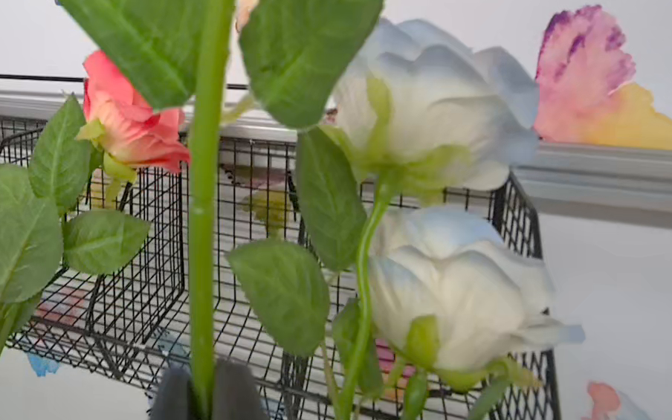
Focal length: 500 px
range offset the surface at (578, 310) behind the surface at (423, 129): 8.9 in
the surface at (448, 267) distance to camera: 8.1 in
the surface at (59, 126) observed depth: 9.9 in
